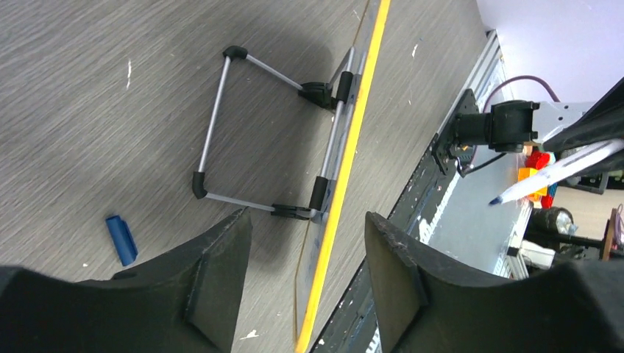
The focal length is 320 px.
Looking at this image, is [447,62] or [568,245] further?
[568,245]

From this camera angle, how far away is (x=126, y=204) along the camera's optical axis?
26.9 cm

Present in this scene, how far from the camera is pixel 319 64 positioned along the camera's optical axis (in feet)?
1.317

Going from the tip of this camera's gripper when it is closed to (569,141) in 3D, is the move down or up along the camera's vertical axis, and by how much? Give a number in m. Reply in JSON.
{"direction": "up", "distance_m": 0.040}

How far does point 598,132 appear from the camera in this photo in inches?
7.00

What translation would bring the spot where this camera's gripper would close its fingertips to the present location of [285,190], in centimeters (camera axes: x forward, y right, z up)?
(22.9, -2.8, 0.3)

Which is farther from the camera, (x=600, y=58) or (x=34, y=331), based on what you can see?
(x=600, y=58)

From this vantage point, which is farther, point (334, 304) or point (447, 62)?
point (447, 62)

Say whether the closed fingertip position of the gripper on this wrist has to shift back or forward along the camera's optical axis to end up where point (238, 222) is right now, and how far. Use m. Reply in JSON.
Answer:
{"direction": "back", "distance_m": 0.026}

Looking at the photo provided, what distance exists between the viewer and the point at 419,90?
0.556 m

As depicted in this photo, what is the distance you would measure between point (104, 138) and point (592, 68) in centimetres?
93.8

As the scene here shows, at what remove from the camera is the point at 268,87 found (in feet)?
1.164

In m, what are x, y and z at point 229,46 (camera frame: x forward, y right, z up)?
(0.316, -0.082, 0.132)

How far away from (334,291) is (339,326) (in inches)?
2.17

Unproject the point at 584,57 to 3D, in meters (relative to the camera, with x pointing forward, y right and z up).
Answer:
(0.697, 0.605, 0.268)

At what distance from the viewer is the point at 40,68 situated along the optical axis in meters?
0.228

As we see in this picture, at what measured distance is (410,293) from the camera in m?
0.079

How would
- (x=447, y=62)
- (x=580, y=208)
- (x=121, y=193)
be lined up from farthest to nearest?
(x=580, y=208), (x=447, y=62), (x=121, y=193)

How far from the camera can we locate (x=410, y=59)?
0.533 meters

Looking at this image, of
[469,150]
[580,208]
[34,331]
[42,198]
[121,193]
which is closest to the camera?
[34,331]

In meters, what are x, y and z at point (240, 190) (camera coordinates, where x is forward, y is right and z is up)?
(0.339, -0.075, -0.013)

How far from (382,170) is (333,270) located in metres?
0.171

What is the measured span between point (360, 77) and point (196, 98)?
7.04 inches

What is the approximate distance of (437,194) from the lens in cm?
60.9

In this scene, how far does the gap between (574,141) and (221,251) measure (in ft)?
0.685

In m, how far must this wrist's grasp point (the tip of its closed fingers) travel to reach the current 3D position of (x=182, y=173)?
0.191

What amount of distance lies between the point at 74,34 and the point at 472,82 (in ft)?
2.314
